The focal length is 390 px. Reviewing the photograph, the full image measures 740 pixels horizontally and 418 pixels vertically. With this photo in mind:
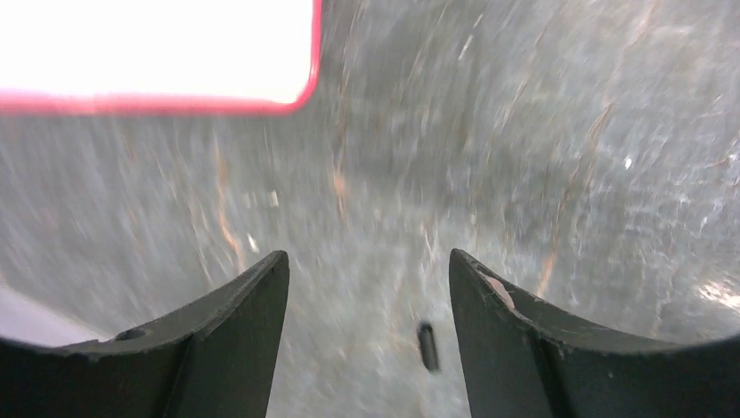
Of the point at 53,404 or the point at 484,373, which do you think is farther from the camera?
the point at 484,373

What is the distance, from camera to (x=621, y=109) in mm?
242

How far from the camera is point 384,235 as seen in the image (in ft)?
0.99

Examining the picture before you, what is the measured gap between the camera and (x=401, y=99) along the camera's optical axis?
0.27 metres

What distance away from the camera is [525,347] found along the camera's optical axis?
6.9cm

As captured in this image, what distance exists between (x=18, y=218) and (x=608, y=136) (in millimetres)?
522

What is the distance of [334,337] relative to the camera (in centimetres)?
34.2

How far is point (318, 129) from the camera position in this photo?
287 millimetres

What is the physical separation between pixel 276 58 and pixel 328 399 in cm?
30.6

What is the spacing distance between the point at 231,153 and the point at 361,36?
13.7cm

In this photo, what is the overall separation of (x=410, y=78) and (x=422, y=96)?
0.048 feet

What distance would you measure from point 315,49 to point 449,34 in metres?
0.09

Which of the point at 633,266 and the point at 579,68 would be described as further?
the point at 633,266

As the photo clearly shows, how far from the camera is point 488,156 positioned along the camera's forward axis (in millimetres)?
268

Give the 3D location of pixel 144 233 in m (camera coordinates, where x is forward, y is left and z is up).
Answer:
(0.351, 0.206, -0.022)

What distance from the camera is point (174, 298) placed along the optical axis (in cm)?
36.7

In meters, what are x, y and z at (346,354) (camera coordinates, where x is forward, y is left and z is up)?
(0.345, 0.021, -0.131)

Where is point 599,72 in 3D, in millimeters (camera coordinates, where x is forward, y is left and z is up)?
(238, -144, 86)

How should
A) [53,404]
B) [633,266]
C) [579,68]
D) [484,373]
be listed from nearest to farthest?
1. [53,404]
2. [484,373]
3. [579,68]
4. [633,266]

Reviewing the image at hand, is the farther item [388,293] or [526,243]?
[388,293]

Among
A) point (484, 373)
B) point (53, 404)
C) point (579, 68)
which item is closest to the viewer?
point (53, 404)

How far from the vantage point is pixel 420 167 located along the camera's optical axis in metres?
0.28

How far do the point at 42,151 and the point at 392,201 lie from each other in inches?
12.65
